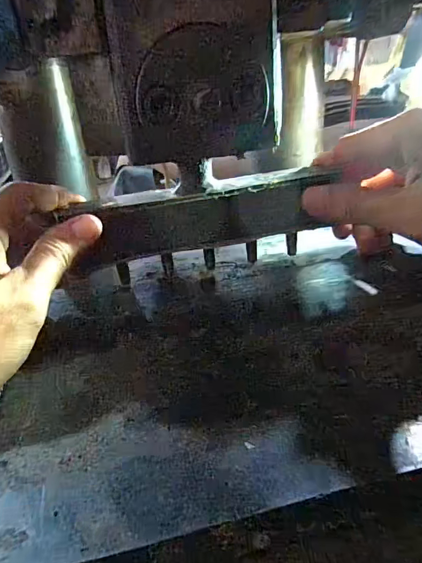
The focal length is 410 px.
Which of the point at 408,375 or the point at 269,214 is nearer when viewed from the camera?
the point at 408,375

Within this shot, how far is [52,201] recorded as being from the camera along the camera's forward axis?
215 millimetres

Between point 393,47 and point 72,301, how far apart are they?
0.27 metres

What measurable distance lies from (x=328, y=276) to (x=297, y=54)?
161mm

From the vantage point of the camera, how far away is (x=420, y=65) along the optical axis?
0.918 ft

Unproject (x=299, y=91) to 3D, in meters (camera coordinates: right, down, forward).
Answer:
(0.063, -0.137, 0.296)

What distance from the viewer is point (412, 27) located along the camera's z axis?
0.27 metres

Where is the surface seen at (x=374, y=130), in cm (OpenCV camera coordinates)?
(8.5, -7.9, 21.8)

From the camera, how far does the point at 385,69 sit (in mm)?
290

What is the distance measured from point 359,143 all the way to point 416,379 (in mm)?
122

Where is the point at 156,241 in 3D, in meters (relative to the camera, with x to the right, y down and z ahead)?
(-0.031, -0.023, 0.233)

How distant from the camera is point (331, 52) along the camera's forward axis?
295mm

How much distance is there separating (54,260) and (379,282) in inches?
6.13

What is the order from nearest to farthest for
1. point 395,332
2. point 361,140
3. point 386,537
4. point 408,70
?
point 386,537
point 395,332
point 361,140
point 408,70

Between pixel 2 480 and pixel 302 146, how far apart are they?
0.909 feet

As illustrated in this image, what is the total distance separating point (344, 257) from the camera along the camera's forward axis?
261 millimetres

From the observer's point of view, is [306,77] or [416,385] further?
[306,77]

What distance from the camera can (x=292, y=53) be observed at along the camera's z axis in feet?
0.93

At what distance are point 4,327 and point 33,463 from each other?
5.5 cm

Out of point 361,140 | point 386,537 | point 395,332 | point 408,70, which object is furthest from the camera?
point 408,70

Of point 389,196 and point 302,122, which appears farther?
point 302,122

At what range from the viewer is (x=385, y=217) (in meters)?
0.20

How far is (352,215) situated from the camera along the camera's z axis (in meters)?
0.21
